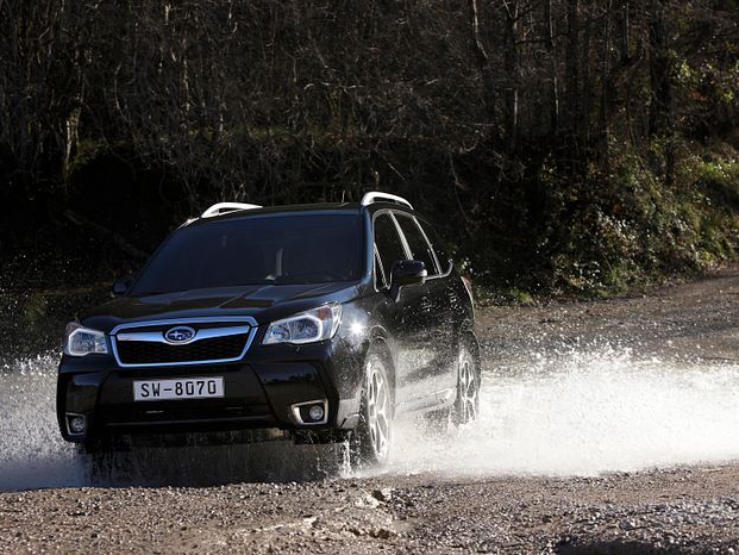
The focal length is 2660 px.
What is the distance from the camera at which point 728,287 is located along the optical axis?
140ft

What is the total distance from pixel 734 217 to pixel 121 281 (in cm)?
3923

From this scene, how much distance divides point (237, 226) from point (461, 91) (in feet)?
83.7

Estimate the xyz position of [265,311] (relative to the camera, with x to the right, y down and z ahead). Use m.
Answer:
(-0.60, 0.20, 15.32)

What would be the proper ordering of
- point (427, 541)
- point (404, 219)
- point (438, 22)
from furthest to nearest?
point (438, 22) → point (404, 219) → point (427, 541)

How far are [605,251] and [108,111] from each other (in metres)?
11.0

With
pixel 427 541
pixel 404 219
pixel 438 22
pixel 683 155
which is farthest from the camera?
pixel 683 155

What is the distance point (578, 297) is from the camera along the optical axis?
42029 millimetres

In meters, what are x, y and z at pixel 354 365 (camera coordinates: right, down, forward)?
(-0.09, 0.51, 15.40)

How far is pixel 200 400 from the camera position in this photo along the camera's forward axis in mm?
15071

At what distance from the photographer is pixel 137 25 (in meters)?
34.6

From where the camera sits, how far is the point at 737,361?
28.3 metres

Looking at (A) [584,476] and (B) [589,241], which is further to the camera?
(B) [589,241]

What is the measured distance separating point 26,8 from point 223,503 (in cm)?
2292

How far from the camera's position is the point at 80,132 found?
1669 inches

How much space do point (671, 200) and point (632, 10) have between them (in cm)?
448

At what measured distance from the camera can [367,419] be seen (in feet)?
51.1

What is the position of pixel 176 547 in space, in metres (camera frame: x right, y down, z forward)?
(-0.82, 1.15, 11.30)

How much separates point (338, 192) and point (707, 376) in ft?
52.9

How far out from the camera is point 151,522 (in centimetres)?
1248

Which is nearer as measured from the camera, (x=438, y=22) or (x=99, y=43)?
(x=99, y=43)

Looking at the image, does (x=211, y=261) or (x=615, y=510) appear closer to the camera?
(x=615, y=510)

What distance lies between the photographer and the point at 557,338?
32833 mm
